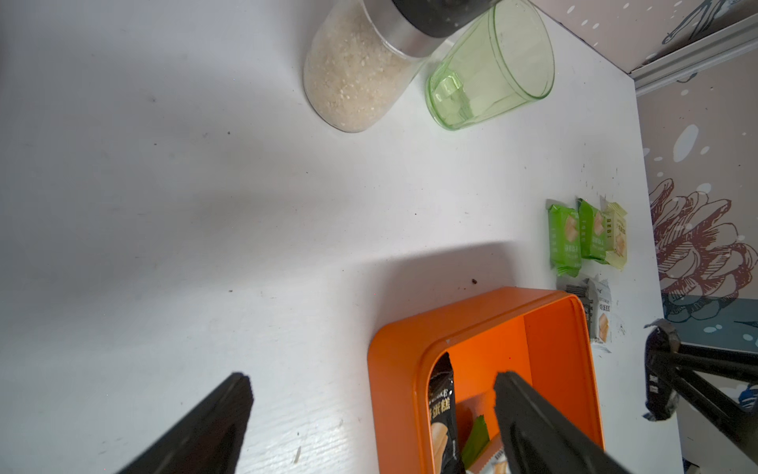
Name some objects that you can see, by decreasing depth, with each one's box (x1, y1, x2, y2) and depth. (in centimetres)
1. yellow snack packet: [604, 203, 627, 270]; 37.8 cm
2. green snack packet: [578, 199, 607, 264]; 35.1 cm
3. green snack packet: [548, 204, 582, 277]; 31.1 cm
4. orange plastic box: [368, 288, 604, 474]; 26.2 cm
5. green snack packet: [461, 416, 490, 470]; 21.3 cm
6. black snack packet: [428, 353, 465, 474]; 17.6 cm

